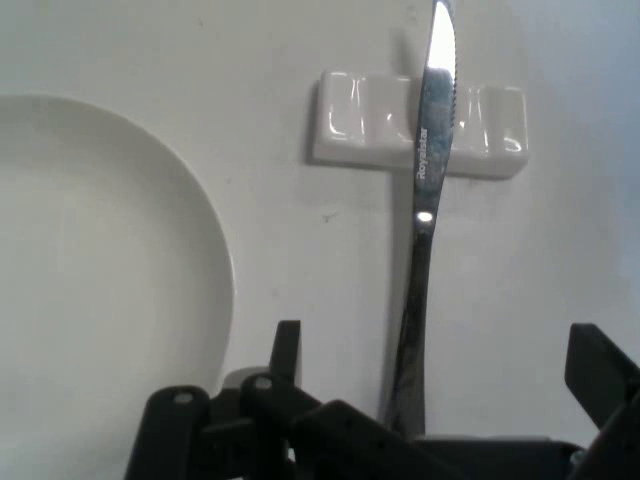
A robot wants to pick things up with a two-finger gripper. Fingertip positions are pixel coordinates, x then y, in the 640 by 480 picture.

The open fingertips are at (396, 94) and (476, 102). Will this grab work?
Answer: Yes

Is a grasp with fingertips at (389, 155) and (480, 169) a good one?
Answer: No

